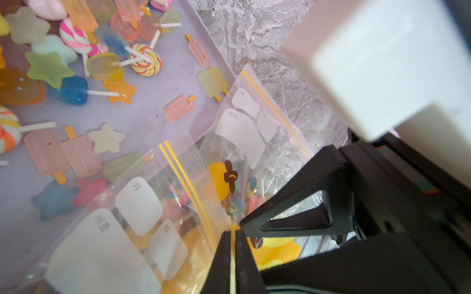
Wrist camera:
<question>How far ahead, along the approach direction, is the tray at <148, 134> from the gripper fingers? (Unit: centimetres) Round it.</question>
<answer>7</answer>
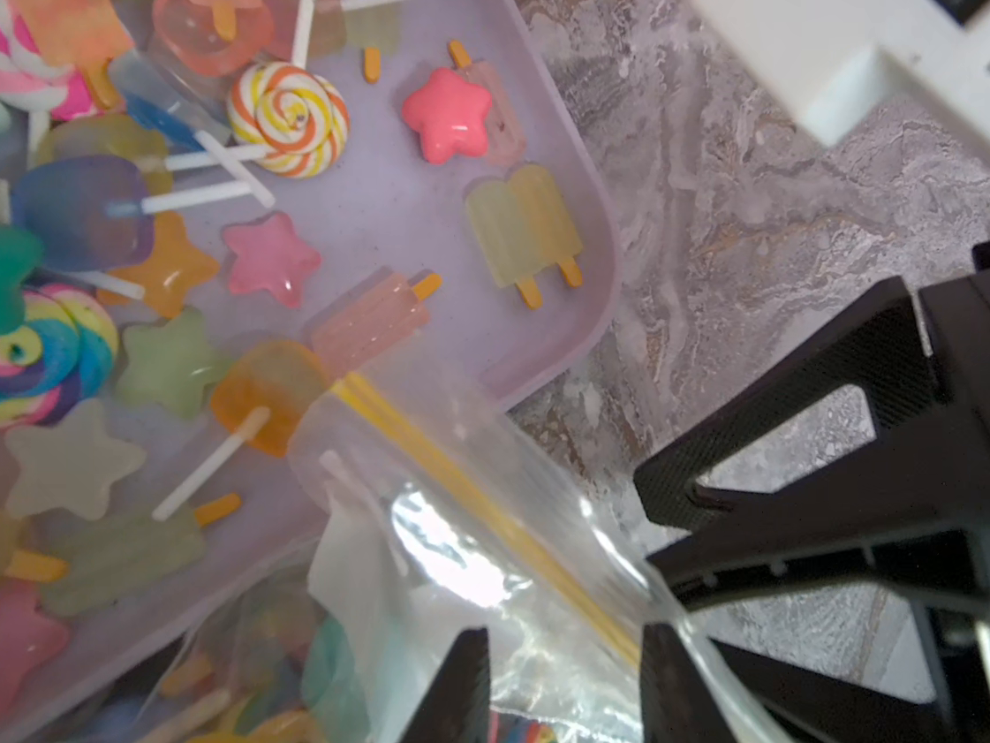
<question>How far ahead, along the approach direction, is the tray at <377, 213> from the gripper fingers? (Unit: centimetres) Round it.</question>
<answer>9</answer>
